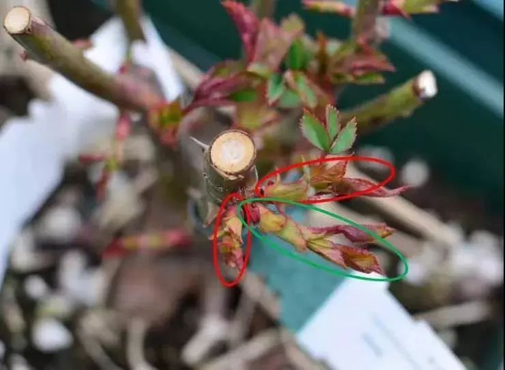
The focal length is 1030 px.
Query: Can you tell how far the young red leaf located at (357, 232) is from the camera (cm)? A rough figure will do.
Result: It's about 23 centimetres away.
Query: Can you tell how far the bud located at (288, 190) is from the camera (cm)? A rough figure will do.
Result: It's about 22 centimetres away.
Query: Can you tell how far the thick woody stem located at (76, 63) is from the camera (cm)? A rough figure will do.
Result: It's about 26 centimetres away.
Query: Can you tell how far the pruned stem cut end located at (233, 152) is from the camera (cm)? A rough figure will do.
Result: It's about 22 centimetres away.
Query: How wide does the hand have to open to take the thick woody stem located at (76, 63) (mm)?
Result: Maybe 7 millimetres.
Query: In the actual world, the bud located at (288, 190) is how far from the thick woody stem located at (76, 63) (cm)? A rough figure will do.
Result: approx 7 centimetres
